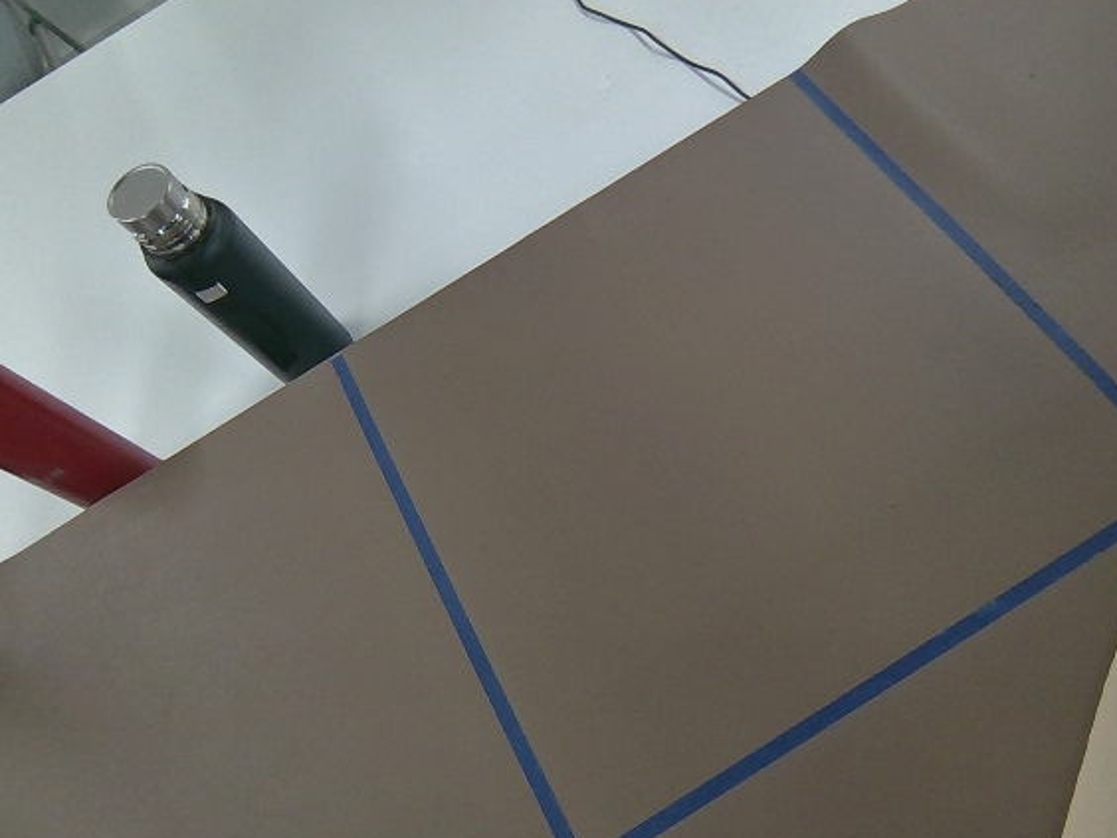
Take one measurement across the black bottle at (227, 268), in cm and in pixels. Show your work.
Real size ≈ 6.2 cm
Opposite edges: (193, 303), (256, 240)
Size in pixels = sqrt((256 - 193)^2 + (303 - 240)^2) = 89 px
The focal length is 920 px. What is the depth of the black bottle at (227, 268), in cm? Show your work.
Distance from the camera = focal length * real size / size in pixels = 920 * 6.2 / 89 = 64.1 cm
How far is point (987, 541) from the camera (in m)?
0.52
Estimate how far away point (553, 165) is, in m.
0.84
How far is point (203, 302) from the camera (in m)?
0.64
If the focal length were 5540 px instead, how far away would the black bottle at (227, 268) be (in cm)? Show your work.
Distance from the camera = focal length * real size / size in pixels = 5540 * 6.2 / 89 = 385.9 cm
